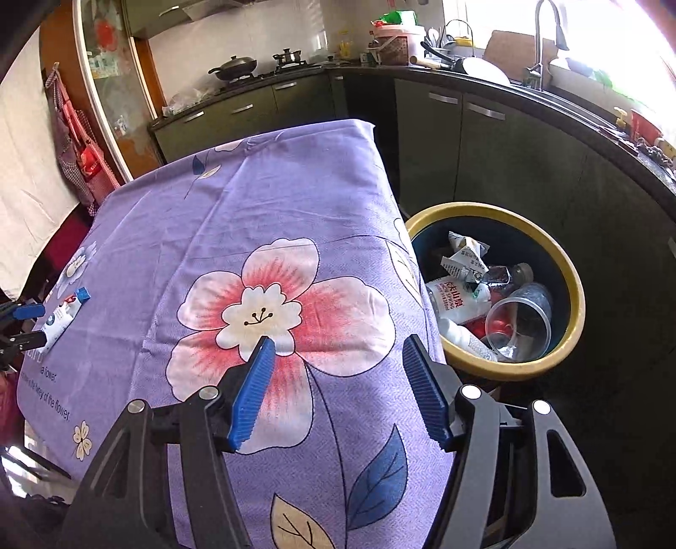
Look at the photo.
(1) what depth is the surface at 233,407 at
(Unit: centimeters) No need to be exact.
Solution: 7 cm
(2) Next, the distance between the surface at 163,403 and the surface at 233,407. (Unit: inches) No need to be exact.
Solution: 5 in
